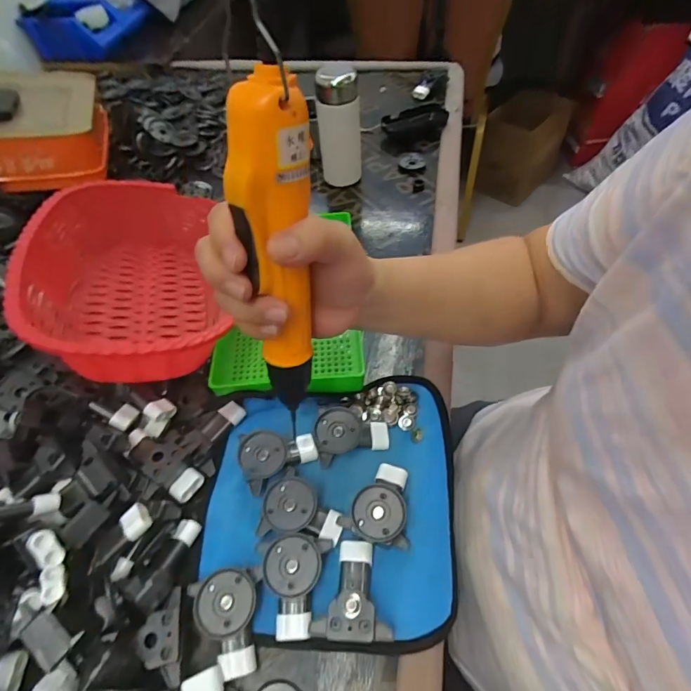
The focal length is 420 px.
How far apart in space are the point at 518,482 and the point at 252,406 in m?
0.241

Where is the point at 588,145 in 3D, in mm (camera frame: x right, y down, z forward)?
(1079, -889, 1863)

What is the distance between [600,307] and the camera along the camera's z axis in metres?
0.270

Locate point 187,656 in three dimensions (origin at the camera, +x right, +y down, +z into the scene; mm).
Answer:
(-113, 224, 301)

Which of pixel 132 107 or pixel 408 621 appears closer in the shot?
pixel 408 621

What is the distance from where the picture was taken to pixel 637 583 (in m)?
0.213

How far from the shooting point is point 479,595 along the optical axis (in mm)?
333

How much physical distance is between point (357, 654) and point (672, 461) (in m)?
0.239

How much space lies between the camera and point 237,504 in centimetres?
35.3

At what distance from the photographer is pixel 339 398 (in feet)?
1.340

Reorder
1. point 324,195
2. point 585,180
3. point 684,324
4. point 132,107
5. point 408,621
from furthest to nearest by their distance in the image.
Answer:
1. point 585,180
2. point 132,107
3. point 324,195
4. point 408,621
5. point 684,324

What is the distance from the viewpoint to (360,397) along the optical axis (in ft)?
1.319

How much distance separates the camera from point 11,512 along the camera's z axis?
0.970 ft

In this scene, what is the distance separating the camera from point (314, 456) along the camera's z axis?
372 mm

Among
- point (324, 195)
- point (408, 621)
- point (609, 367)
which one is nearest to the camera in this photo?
point (609, 367)

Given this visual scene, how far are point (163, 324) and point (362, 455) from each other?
0.245 m

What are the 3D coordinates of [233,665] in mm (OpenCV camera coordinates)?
(-76, 218, 286)

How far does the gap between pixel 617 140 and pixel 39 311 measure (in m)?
1.993

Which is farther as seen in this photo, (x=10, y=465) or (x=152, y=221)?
(x=152, y=221)

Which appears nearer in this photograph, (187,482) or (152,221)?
(187,482)

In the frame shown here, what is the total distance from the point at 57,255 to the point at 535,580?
1.695ft

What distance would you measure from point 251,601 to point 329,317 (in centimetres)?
21.0

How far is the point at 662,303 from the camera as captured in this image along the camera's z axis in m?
0.221
